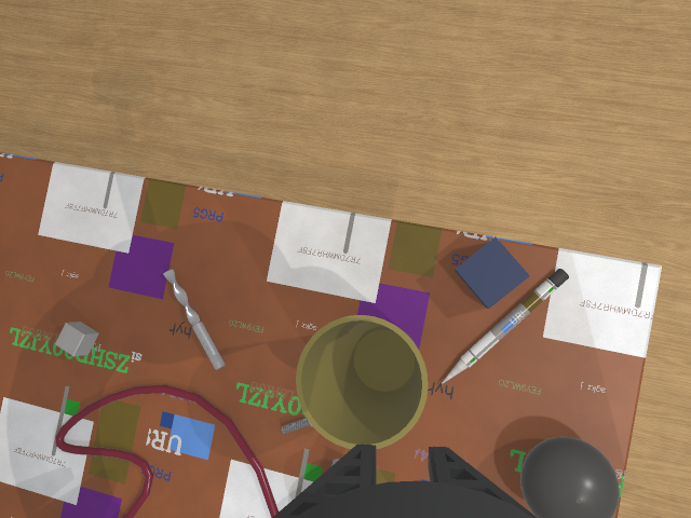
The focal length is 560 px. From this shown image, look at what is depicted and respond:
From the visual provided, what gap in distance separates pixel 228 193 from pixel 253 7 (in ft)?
3.399

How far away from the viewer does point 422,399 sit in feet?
0.946

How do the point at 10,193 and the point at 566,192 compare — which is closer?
the point at 10,193

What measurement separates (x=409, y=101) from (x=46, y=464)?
1.002 m

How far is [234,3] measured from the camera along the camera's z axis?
1316mm

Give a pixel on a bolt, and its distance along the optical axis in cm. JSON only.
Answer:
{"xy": [295, 425], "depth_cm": 40.2}

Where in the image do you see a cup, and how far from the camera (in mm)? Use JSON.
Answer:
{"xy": [362, 382], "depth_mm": 396}

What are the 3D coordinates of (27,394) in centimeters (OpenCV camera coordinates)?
(-25.8, 11.0, 45.2)

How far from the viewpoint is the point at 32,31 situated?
1417mm

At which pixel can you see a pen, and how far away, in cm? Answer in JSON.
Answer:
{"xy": [509, 322], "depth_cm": 37.7}

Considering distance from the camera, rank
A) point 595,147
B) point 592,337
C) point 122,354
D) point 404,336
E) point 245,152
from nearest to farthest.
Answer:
1. point 404,336
2. point 592,337
3. point 122,354
4. point 595,147
5. point 245,152

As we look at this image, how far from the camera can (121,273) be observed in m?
0.444

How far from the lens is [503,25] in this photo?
1194 millimetres

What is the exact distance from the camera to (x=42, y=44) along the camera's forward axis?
1409 mm

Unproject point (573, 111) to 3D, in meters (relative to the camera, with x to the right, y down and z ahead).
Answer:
(0.472, -0.305, 1.155)

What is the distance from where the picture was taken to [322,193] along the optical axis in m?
1.245

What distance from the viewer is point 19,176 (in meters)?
0.467

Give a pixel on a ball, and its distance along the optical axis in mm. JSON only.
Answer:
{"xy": [569, 480], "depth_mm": 321}

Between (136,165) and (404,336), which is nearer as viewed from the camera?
(404,336)

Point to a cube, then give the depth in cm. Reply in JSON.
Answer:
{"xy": [491, 273], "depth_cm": 35.8}

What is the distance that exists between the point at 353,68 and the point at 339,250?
93.9cm

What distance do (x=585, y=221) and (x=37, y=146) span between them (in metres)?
1.299
